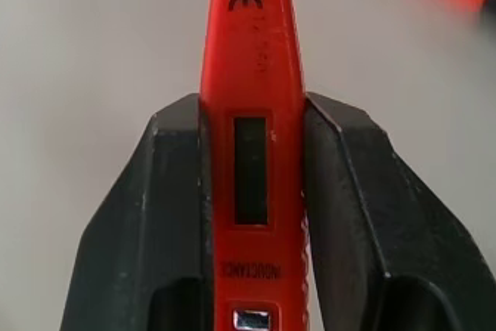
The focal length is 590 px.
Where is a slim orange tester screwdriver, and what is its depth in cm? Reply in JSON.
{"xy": [250, 68], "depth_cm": 9.1}
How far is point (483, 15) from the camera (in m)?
0.121
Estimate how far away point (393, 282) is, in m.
0.061
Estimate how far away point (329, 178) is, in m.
0.079
